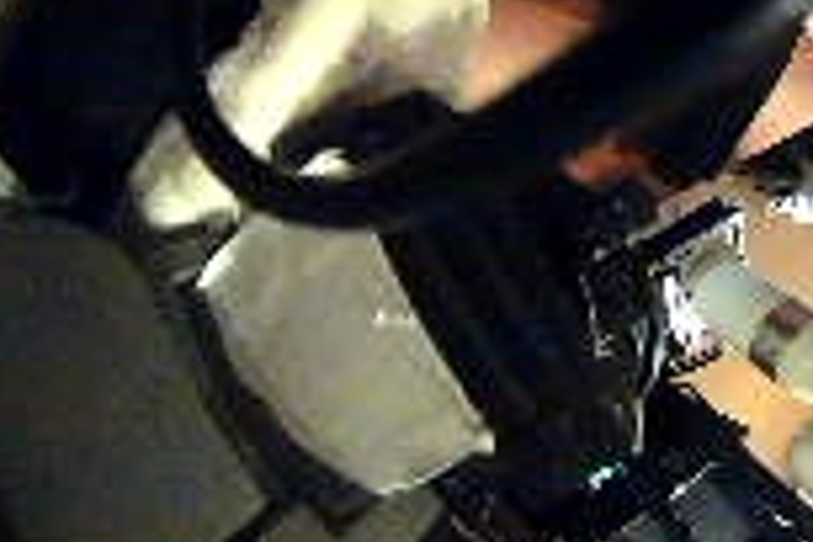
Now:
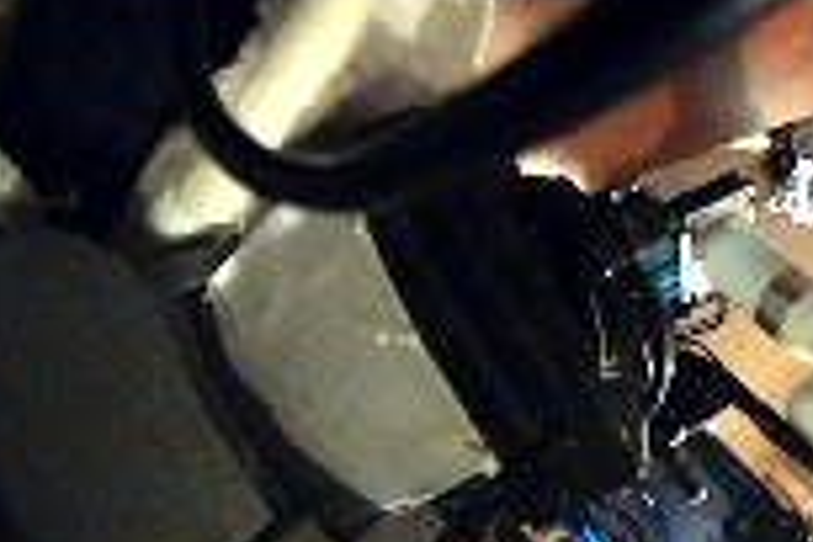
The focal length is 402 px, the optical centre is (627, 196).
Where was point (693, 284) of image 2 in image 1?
[686, 323]
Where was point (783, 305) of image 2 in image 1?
[780, 344]
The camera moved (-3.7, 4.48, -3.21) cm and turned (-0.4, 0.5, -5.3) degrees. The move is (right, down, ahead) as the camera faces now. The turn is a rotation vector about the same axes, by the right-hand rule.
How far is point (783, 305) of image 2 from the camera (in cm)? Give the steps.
Match in image 1: (780, 344)
Lens distortion: too large to triangulate
Depth ≈ 44.0 cm
